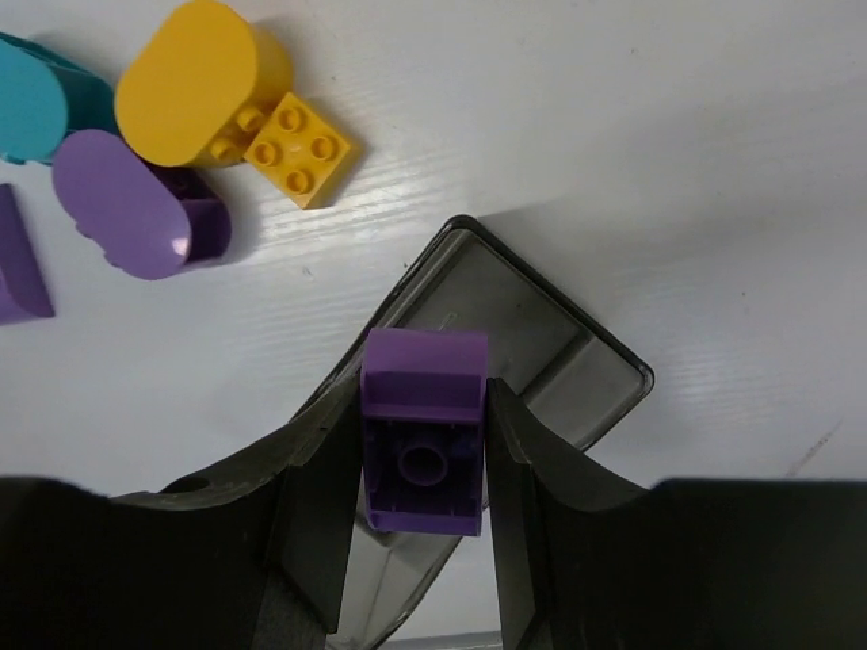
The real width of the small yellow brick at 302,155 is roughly 1.3 in.
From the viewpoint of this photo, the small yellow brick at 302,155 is 7.9 in away.
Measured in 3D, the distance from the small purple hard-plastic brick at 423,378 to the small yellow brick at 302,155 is 4.5 in.
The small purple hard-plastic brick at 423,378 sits 5.2 in from the camera.
